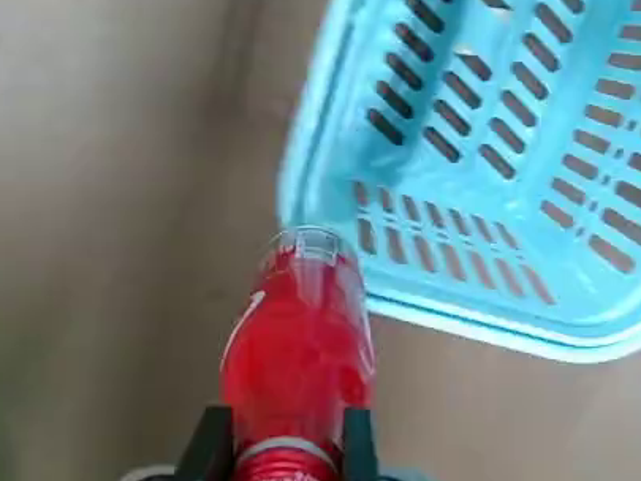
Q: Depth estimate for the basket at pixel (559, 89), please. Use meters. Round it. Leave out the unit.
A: 0.47
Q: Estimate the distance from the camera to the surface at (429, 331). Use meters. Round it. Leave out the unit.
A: 0.54
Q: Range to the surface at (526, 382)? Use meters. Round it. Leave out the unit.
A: 0.56
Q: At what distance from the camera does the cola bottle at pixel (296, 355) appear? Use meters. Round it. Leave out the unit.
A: 0.17
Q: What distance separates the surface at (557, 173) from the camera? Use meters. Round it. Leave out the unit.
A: 0.49
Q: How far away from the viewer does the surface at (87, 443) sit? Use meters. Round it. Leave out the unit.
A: 0.58
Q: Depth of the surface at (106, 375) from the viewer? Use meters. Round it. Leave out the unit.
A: 0.56
